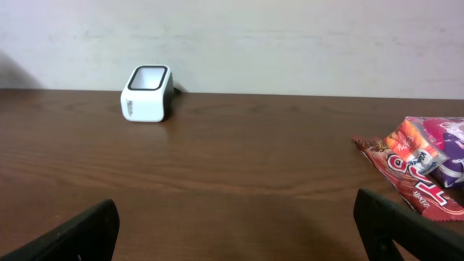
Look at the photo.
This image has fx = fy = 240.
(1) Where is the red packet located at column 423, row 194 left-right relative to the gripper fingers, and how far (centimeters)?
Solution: 23.8 cm right
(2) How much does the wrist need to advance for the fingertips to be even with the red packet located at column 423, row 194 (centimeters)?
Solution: 15.8 cm
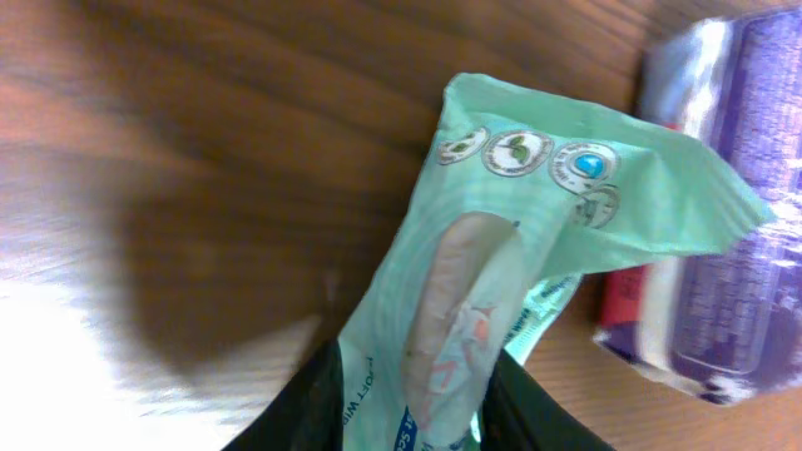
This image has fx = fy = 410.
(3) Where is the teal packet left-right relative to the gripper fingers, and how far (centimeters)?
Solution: 3.7 cm right
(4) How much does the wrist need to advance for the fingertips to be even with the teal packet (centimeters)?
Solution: 1.2 cm
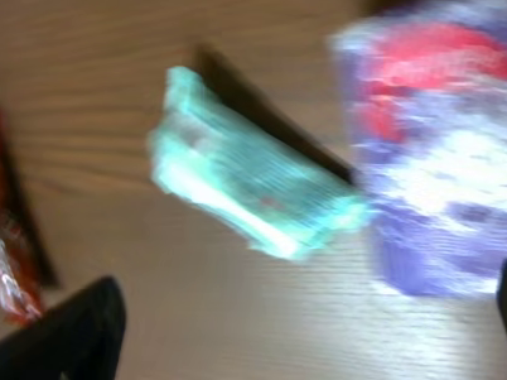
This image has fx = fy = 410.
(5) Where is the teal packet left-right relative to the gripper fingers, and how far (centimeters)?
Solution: 3.9 cm left
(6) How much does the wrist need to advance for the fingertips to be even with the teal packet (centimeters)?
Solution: 12.5 cm
